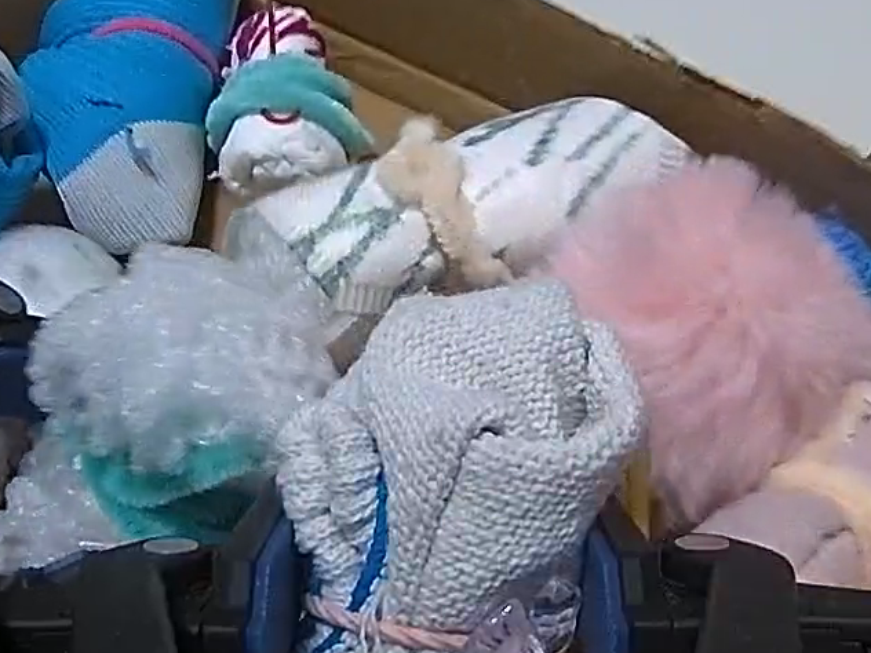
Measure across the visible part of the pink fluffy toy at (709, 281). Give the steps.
True size ≈ 4.8 cm
Edge pixels: (662, 179), (789, 453)
Apparent size = √((789 − 662)² + (453 − 179)²) = 302 px
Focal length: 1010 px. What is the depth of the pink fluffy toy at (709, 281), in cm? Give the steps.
Distance = focal length × true size ÷ apparent size = 1010 × 4.8 ÷ 302 = 16.1 cm
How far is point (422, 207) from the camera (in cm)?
18.0
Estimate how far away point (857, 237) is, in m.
0.17
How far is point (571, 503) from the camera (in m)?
0.11
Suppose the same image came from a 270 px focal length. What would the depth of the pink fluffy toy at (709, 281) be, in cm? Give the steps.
Distance = focal length × true size ÷ apparent size = 270 × 4.8 ÷ 302 = 4.3 cm
